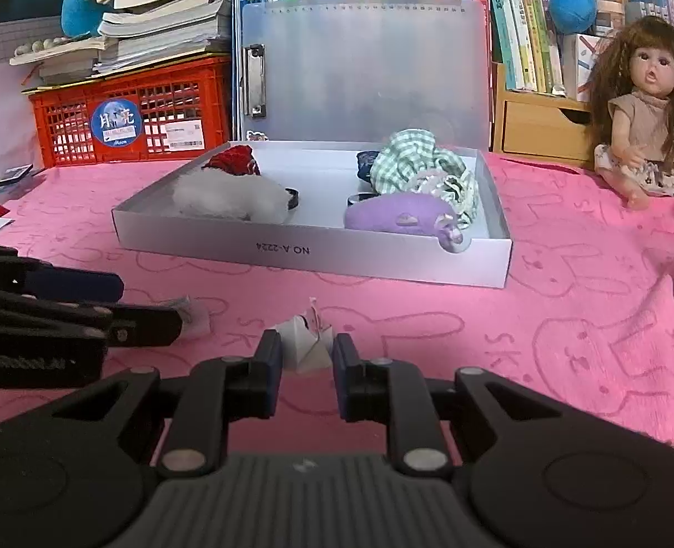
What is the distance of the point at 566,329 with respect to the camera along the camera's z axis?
22.0cm

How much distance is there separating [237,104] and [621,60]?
1.732 feet

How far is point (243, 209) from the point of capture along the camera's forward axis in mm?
288

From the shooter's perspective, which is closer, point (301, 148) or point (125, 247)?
point (125, 247)

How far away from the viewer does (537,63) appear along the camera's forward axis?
50.5 centimetres

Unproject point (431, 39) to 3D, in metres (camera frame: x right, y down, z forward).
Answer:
(0.125, -0.293, 0.456)

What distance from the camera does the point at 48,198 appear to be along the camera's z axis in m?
0.450

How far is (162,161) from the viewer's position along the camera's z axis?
1.848ft

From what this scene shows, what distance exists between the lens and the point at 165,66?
0.482 meters

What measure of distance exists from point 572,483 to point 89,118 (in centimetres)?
72.2

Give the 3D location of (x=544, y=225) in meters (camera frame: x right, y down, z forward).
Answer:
(0.188, -0.040, 0.339)

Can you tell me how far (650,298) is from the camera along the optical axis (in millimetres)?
234

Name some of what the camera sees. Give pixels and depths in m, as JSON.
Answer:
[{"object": "doll", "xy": [650, 110], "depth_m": 0.375}, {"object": "small white hair accessory", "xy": [308, 347], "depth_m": 0.136}]

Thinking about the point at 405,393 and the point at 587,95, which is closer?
the point at 405,393

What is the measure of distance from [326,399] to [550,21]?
600mm

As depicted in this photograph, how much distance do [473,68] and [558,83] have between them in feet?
0.527

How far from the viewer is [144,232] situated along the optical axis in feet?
0.982

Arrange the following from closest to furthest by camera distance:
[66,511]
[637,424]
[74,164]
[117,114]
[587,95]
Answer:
1. [66,511]
2. [637,424]
3. [587,95]
4. [117,114]
5. [74,164]
